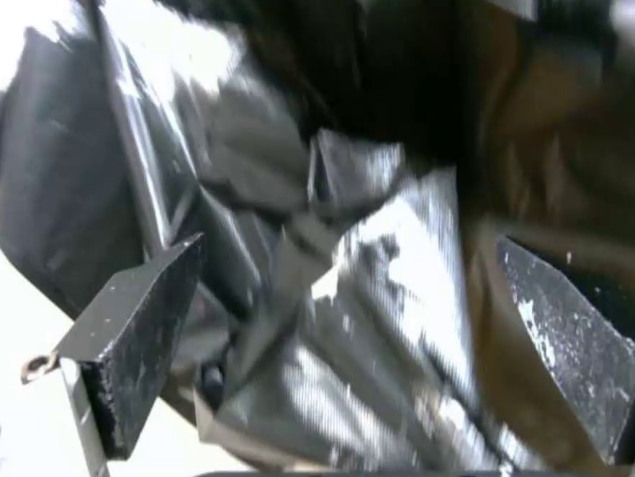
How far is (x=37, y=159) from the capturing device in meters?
0.193

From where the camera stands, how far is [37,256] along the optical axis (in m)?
0.198

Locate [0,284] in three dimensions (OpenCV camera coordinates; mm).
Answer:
(-200, 22, 220)

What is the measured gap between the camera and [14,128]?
0.628 feet

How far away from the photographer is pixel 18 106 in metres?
0.191

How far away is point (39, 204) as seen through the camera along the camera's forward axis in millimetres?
196

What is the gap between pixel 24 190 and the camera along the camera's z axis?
193 millimetres

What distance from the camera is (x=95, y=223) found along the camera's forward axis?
207 millimetres

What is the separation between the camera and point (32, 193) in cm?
19.4

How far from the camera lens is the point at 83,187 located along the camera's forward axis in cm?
20.1
